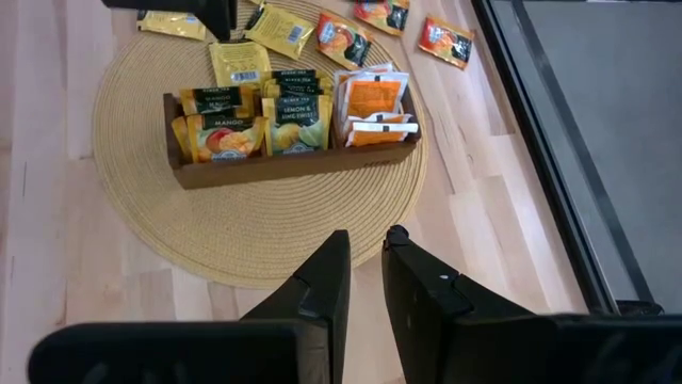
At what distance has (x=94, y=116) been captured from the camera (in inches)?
14.08

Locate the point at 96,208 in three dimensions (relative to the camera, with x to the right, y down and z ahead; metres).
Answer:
(-0.233, 0.019, 0.332)

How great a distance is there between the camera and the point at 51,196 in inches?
12.86

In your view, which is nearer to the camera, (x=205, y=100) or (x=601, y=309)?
(x=205, y=100)

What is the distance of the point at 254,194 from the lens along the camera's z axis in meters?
0.365

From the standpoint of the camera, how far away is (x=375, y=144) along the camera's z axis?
353 millimetres

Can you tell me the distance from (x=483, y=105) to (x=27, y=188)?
0.524 meters

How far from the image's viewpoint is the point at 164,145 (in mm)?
362

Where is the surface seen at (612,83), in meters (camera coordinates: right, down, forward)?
(1.456, -0.561, 1.830)

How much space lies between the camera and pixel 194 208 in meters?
0.349

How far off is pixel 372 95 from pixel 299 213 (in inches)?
5.65

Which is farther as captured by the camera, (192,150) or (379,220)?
(379,220)

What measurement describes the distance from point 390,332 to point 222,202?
21.7cm

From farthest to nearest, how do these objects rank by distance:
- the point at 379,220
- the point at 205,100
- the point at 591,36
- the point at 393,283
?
the point at 591,36, the point at 379,220, the point at 205,100, the point at 393,283

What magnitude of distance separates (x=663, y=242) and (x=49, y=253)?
85.41 inches

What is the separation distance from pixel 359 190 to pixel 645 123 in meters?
2.132

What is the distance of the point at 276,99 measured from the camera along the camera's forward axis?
1.084 ft

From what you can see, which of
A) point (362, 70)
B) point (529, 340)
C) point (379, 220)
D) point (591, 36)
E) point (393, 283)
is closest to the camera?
point (529, 340)

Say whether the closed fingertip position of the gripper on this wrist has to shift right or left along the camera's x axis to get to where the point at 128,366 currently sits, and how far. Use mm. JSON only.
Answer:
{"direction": "left", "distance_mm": 33}

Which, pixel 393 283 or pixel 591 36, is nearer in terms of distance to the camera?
pixel 393 283

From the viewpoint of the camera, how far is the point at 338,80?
351mm

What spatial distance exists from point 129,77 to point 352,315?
1.146 feet

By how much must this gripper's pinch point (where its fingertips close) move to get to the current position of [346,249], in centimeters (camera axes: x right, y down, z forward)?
(-0.8, -0.3, -1.8)

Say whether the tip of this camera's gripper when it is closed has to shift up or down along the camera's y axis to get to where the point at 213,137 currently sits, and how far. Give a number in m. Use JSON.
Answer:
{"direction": "up", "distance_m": 0.068}

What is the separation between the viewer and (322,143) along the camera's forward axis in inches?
14.31

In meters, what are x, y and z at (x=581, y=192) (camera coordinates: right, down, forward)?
(1.097, 0.015, 1.559)

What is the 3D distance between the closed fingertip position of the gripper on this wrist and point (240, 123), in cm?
25.9
